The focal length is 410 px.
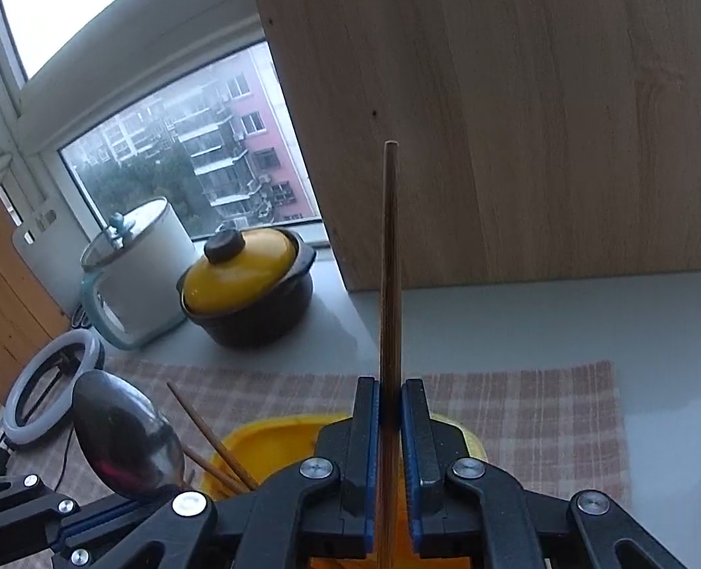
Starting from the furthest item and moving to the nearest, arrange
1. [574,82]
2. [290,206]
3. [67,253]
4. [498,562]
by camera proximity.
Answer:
[67,253] > [290,206] > [574,82] > [498,562]

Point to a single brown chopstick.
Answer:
(390, 279)

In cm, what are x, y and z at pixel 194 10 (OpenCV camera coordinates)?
(-19.2, -32.1, 37.5)

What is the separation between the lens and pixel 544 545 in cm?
6.1

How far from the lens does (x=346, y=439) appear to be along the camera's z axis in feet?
0.307

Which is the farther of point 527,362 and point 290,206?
point 290,206

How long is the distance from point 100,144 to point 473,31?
0.684 metres

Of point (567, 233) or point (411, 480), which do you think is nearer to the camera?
point (411, 480)

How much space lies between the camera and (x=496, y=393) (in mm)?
332

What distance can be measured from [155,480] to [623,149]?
16.78 inches

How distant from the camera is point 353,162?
0.409m

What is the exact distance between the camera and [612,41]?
0.836 ft

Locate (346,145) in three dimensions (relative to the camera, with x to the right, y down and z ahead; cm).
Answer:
(-0.5, -14.3, 40.0)

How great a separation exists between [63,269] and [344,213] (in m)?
0.657

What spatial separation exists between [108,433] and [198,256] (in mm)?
529

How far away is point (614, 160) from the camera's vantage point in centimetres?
31.7

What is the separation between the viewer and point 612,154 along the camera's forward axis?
0.314m

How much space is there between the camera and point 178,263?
1.829ft
